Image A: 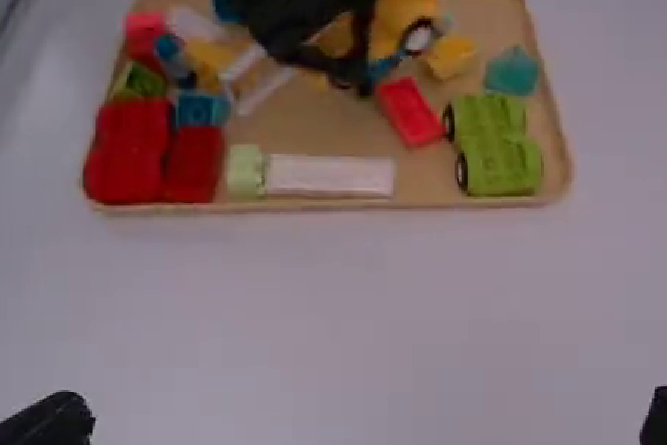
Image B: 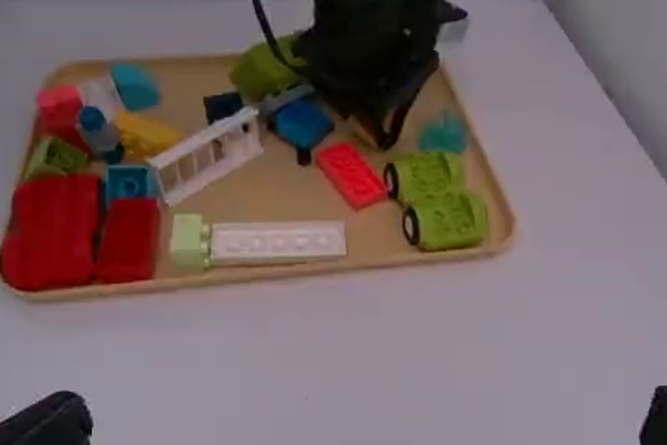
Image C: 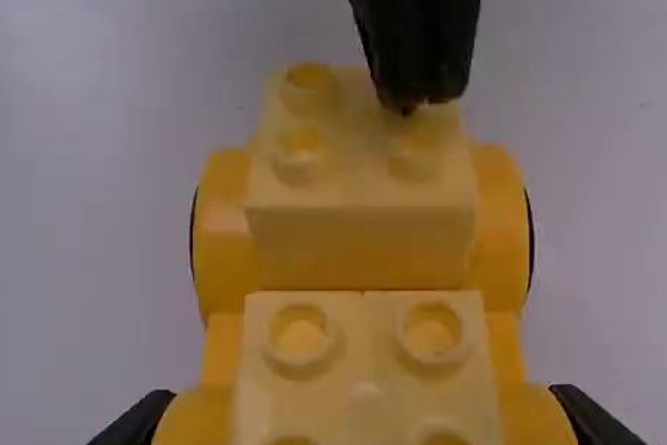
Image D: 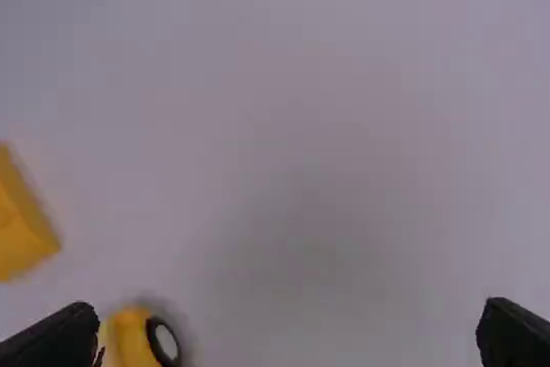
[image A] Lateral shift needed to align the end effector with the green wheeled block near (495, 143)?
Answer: right: 3.8 inches
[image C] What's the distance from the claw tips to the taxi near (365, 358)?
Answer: 1.1 inches
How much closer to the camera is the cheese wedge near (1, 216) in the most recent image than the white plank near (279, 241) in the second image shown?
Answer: 9.6 inches
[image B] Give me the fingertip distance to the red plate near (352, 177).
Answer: 15.1 inches
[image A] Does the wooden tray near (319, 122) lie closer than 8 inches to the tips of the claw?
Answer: no
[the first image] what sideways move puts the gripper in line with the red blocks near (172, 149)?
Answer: left: 5.9 inches
